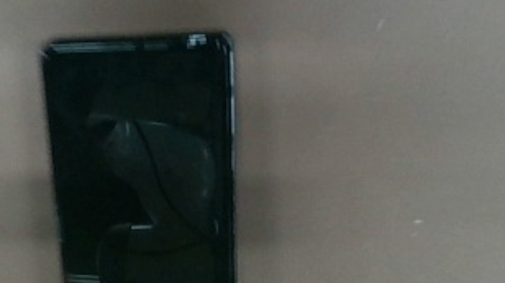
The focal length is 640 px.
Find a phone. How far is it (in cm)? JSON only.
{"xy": [138, 107], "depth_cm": 23.8}
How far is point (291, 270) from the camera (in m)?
0.27
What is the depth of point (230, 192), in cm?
24.9
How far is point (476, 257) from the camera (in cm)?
27.4
